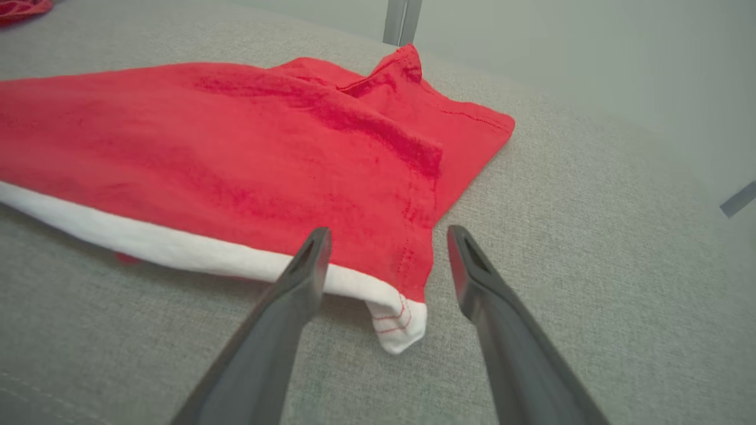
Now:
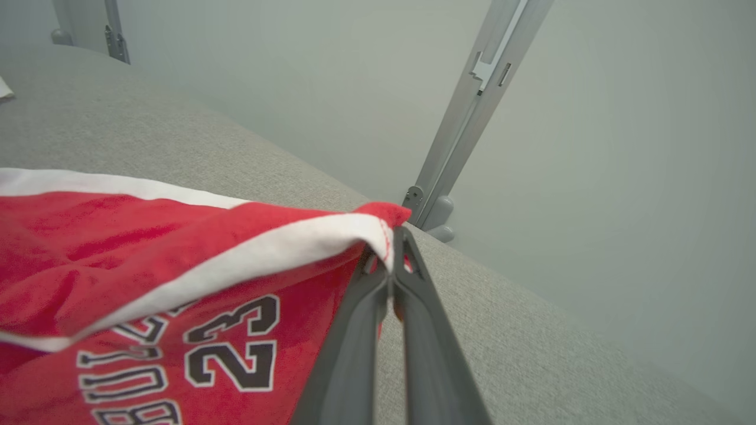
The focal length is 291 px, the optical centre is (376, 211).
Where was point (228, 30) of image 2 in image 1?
out of view
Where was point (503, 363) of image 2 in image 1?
[476, 81]
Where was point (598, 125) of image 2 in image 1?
out of view
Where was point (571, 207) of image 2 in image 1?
[521, 31]
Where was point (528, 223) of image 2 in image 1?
[490, 56]
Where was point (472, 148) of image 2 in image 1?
out of view
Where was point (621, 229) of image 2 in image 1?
[562, 40]
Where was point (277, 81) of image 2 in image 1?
out of view
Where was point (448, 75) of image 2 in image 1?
out of view
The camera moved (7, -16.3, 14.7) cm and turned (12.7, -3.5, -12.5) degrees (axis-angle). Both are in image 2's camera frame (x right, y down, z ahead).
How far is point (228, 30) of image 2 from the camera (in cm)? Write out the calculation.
In image 1: out of view, so can't triangulate
Depth by eye ≈ 63.4 cm
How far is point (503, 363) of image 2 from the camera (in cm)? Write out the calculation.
In image 1: (476, 81)
Lens distortion: small
Without the rotation = (476, 81) rotated by (-12.7, 3.5, 12.5) degrees = (508, 175)
Parallax in y = 175 − 363 = -188 px
Pixels from centre = 175 − 211 = -36 px
Depth = (focal length × move down − pixels from centre × move ahead) / parallax = (291 × (-16.3) − (-36) × 14.7) / (-188) = (-4743.3 − (-529.2)) / (-188) = -4214.1 / (-188) = 22.4 cm
